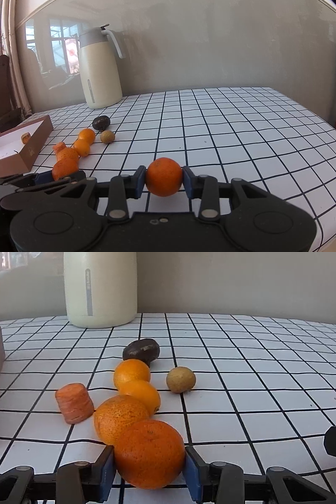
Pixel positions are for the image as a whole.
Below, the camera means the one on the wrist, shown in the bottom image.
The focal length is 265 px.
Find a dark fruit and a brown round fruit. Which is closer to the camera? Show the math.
Dark fruit: at (141, 350), depth ≈ 27.9 cm
Brown round fruit: at (180, 380), depth ≈ 23.9 cm
Comparison: 23.9 < 27.9
Closer to the camera: brown round fruit
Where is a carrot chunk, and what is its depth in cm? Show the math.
Position in the image: (74, 403)
Edge pixels: (66, 385), (83, 421)
Apparent size = sqrt((83 - 66)^2 + (421 - 385)^2) = 40 px
Real size ≈ 3.3 cm
Distance = focal length * real size / apparent size = 265 * 3.3 / 40 = 21.9 cm
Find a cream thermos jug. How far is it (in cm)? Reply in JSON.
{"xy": [101, 258], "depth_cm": 37.6}
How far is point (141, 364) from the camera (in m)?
0.240
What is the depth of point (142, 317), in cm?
49.1
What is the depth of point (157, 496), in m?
0.147
